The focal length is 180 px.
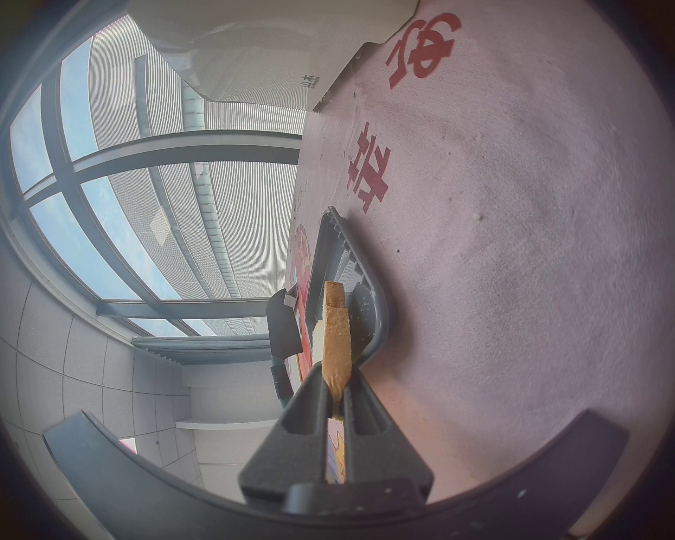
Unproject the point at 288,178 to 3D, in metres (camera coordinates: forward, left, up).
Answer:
(0.774, 0.224, 0.422)

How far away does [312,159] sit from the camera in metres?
0.24

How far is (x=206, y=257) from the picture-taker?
1.04 metres

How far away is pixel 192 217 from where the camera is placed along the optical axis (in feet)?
2.57

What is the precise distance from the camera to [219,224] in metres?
0.87

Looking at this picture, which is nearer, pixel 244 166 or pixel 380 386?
pixel 380 386

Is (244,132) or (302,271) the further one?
(244,132)

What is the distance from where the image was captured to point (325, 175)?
0.18 m

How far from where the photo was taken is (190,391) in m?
2.58

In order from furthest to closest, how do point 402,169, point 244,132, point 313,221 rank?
1. point 244,132
2. point 313,221
3. point 402,169

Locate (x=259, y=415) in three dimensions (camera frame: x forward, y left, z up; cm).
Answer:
(280.0, 151.3, -283.9)

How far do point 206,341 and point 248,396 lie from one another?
1.93m

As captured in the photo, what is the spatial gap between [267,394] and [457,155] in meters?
4.18

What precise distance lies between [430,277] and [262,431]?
4.29 meters

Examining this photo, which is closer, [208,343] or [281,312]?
[281,312]

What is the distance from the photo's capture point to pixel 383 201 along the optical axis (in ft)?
0.29

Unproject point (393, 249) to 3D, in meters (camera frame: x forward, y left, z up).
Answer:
(0.082, -0.026, 0.009)

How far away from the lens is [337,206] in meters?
0.15

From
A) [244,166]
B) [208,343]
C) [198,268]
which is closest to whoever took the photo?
[244,166]

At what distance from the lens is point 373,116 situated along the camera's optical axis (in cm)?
8.8

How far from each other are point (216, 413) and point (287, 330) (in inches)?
162.31

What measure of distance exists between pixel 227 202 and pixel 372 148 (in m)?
0.93

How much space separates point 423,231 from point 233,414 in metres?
4.35
